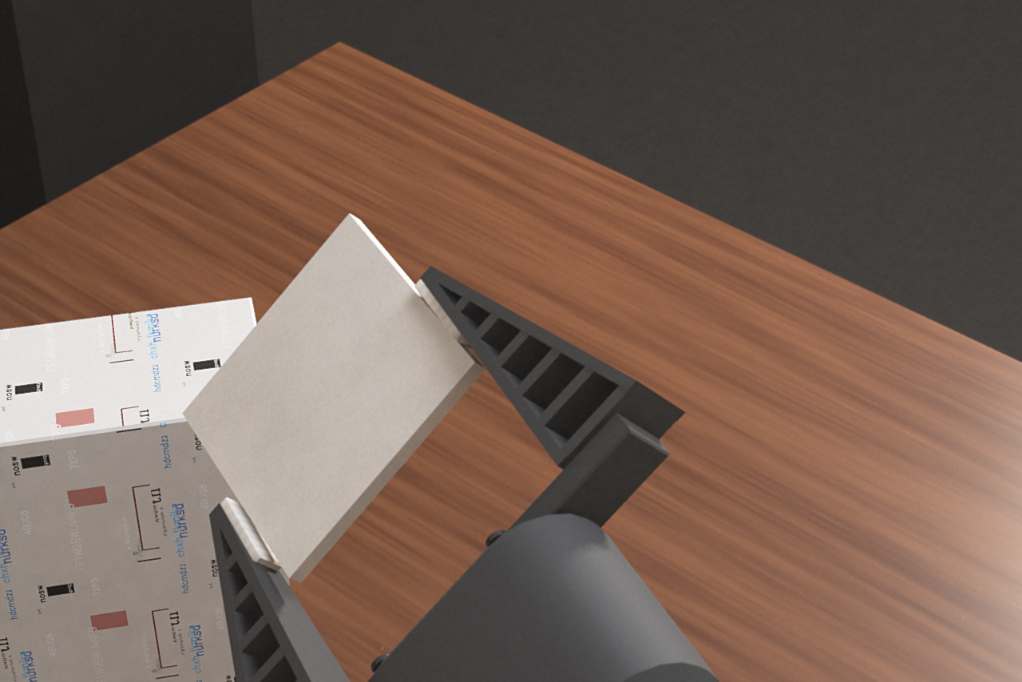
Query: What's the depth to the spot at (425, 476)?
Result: 878 mm.
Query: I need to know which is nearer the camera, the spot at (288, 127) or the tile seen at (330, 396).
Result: The tile seen at (330, 396).
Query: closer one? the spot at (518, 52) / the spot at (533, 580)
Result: The spot at (533, 580).
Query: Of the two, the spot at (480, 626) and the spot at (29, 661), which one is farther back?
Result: The spot at (29, 661).
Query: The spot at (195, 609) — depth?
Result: 634 mm.
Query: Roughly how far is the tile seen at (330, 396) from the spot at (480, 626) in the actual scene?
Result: 90 mm.
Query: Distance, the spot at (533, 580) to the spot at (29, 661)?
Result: 293 mm.
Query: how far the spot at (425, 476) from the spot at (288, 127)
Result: 282 mm.
